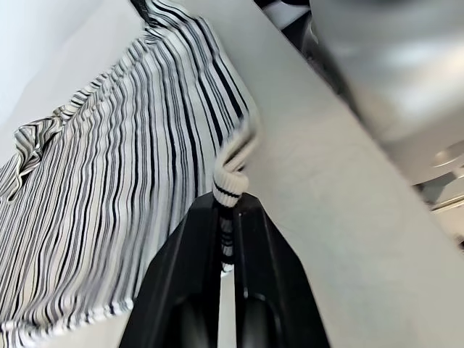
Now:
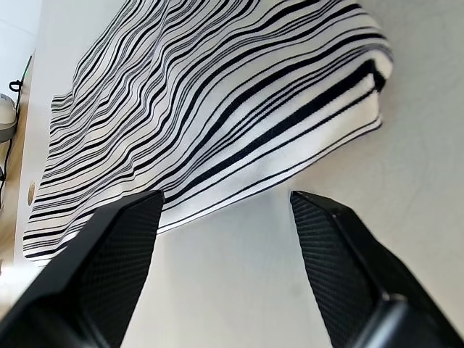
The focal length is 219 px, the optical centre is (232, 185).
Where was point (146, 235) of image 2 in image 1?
on the gripper
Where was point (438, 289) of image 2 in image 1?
out of view
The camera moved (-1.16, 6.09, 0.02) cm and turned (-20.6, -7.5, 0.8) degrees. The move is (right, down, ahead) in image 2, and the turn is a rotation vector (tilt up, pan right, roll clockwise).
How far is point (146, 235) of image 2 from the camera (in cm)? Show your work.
Match in image 1: it moves with the camera, so can't triangulate
Estimated depth ≈ 8.3 cm
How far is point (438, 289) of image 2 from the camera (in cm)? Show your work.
Match in image 1: out of view, so can't triangulate
Estimated depth ≈ 7.4 cm
